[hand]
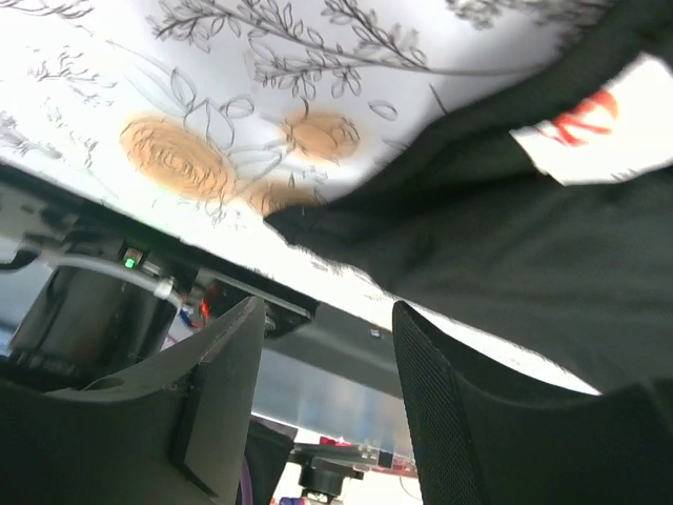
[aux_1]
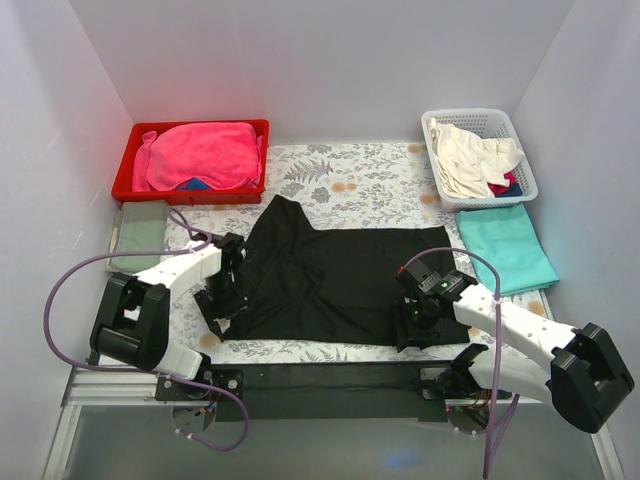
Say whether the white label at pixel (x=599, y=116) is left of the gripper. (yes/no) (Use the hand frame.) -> No.
